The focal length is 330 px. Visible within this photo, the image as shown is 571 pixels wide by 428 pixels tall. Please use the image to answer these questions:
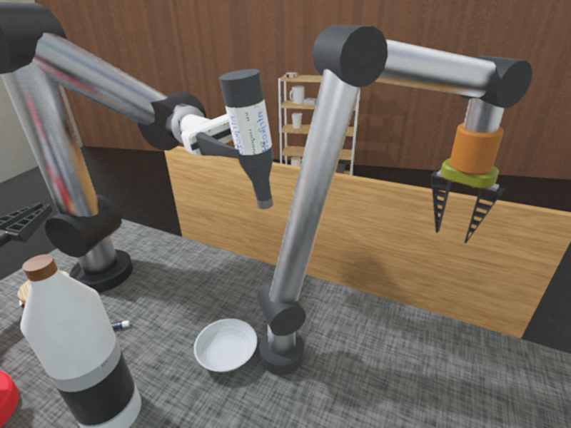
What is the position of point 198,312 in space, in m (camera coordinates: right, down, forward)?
(-0.190, 0.215, 0.728)

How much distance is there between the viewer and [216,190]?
1.221 metres

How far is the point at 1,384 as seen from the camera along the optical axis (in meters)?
0.553

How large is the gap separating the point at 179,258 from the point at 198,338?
311 mm

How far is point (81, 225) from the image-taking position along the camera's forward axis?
0.701 m

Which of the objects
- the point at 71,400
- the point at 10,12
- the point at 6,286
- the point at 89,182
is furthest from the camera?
the point at 6,286

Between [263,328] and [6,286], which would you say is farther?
[6,286]

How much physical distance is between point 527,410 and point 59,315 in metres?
0.701

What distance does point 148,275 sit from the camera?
2.737ft

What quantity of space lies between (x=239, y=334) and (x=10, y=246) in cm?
230.2

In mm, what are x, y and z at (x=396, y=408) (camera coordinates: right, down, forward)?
(181, 317, 543)

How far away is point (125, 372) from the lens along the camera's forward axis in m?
0.503

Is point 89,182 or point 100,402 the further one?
point 89,182

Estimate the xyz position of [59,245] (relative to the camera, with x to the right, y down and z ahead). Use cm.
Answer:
(-49.7, 6.8, 73.2)

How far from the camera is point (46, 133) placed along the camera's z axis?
24.29 inches

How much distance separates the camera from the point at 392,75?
0.411 metres

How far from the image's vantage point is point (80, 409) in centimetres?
46.3

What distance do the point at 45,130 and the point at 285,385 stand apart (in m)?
0.634

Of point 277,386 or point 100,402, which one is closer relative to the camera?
point 100,402

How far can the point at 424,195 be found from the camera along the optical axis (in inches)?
35.17

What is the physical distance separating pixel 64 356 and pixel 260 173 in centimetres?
36.5

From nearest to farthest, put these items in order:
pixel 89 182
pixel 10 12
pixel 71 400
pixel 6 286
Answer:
pixel 71 400, pixel 10 12, pixel 89 182, pixel 6 286

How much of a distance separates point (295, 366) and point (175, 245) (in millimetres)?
513
